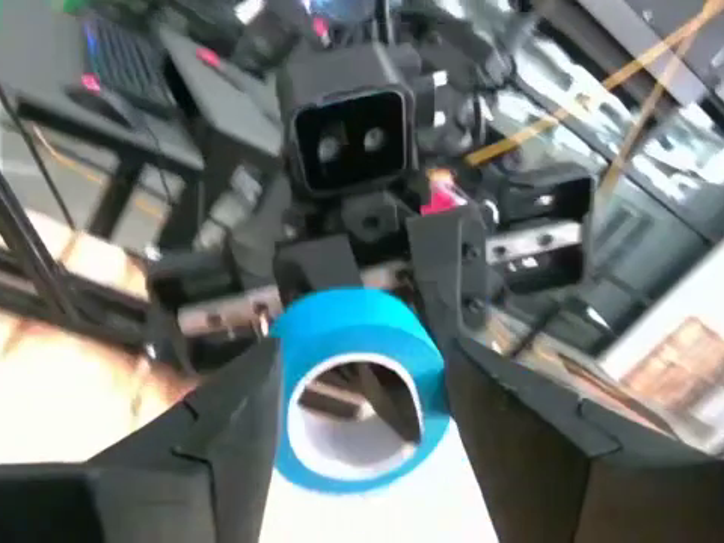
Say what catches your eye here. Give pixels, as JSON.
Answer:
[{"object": "roll", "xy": [353, 355]}]

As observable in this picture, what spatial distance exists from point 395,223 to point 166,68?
99.8 centimetres

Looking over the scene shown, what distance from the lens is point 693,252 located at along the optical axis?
4718 millimetres

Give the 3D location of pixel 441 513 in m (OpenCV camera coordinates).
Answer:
(0.078, 0.242, 0.493)

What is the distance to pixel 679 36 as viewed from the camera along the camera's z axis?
3.194 m

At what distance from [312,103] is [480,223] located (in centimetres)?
7.5

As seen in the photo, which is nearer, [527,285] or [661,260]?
[527,285]

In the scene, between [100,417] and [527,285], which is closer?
[527,285]

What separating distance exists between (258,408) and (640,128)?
439.8cm

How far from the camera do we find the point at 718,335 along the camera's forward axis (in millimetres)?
4661

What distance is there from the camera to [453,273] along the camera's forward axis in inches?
6.76

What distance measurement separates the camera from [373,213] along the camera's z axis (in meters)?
0.200

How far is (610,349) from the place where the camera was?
522.4 cm

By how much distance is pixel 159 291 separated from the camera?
0.191 meters

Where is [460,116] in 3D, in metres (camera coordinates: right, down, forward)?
(0.050, -0.079, 0.255)

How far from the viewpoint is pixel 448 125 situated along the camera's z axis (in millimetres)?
253

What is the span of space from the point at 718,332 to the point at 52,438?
5.487 metres

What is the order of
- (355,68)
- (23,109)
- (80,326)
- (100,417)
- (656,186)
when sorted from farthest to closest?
(656,186) → (23,109) → (80,326) → (100,417) → (355,68)
